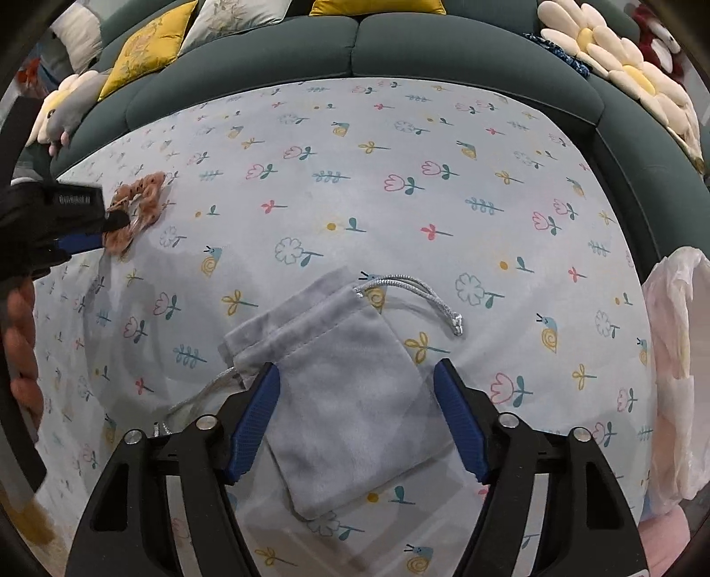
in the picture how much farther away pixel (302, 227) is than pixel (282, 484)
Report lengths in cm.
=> Approx. 4.9 centimetres.
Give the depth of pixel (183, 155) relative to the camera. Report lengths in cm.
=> Approx. 19.4 centimetres.
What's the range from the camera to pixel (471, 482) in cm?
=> Approx. 9.9 centimetres.
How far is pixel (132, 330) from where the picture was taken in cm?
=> Approx. 13.4 centimetres.
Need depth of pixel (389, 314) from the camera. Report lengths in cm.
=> Approx. 13.1 centimetres.
